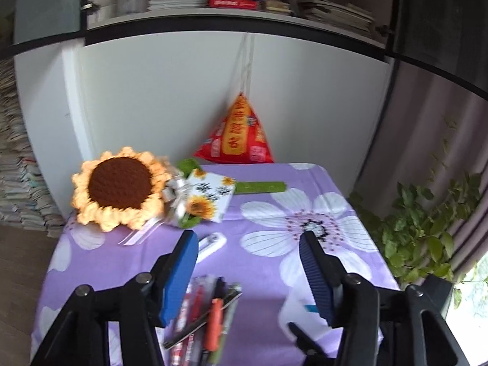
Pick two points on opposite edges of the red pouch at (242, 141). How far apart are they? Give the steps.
True size ≈ 17.5 cm
Endpoints: (219, 124), (271, 163)
Size in pixels = √((271 - 219)² + (163 - 124)²) = 65 px
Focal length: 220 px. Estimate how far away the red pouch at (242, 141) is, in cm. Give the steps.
Depth = focal length · true size / size in pixels = 220 · 17.5 / 65 = 59.2 cm
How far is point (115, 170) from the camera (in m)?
0.329
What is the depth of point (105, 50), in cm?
44.1
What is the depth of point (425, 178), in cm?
61.0
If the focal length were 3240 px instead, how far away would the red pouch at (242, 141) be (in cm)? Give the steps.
Depth = focal length · true size / size in pixels = 3240 · 17.5 / 65 = 872.3 cm
